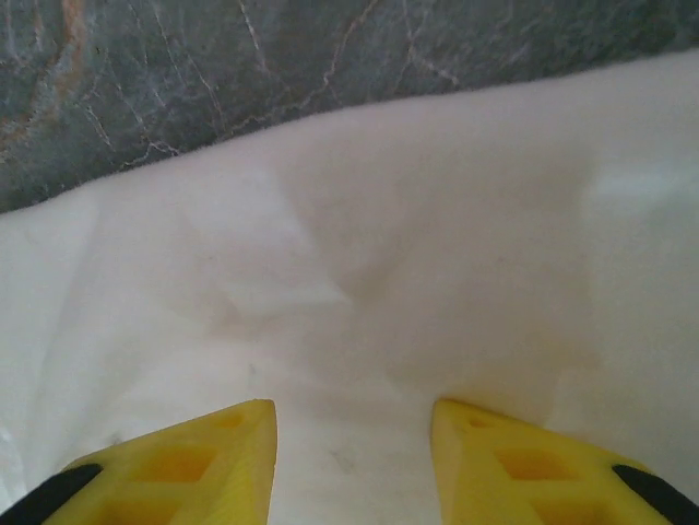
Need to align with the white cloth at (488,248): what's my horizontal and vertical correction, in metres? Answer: Right 0.023 m; up 0.041 m
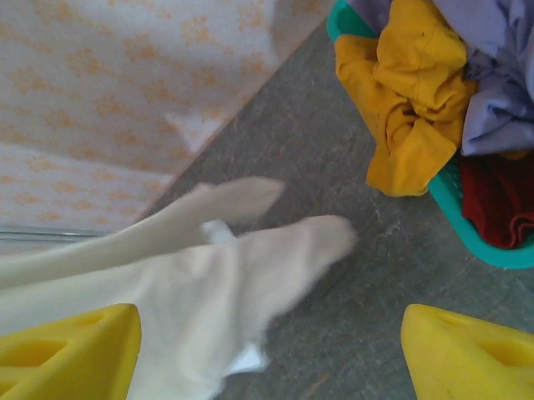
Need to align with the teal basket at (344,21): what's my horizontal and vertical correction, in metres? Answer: Right 0.089 m; up 0.093 m
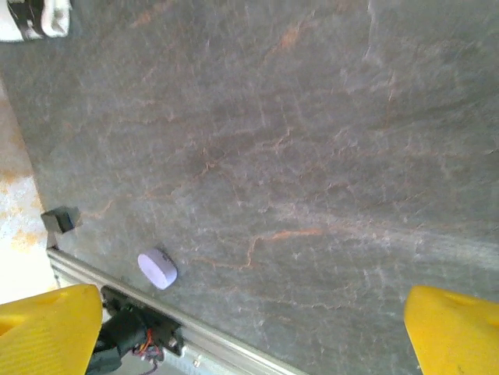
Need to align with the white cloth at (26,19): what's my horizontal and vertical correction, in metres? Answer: Left 0.271 m; up 0.091 m
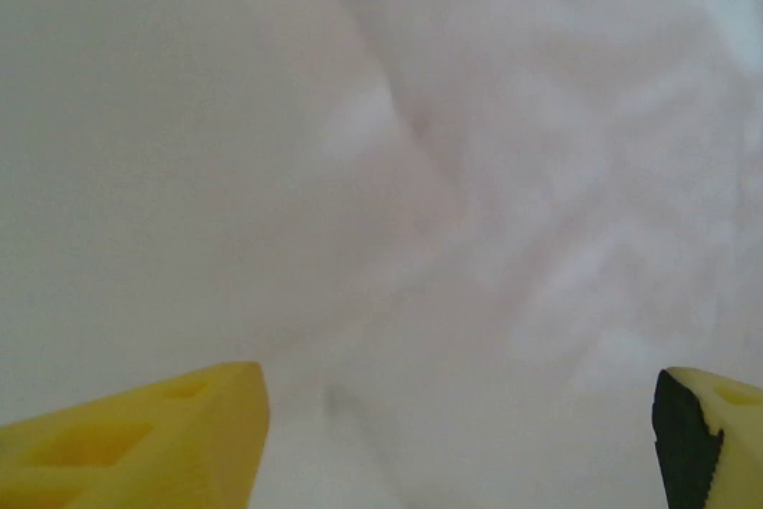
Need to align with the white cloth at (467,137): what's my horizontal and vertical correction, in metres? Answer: Right 0.002 m; up 0.011 m
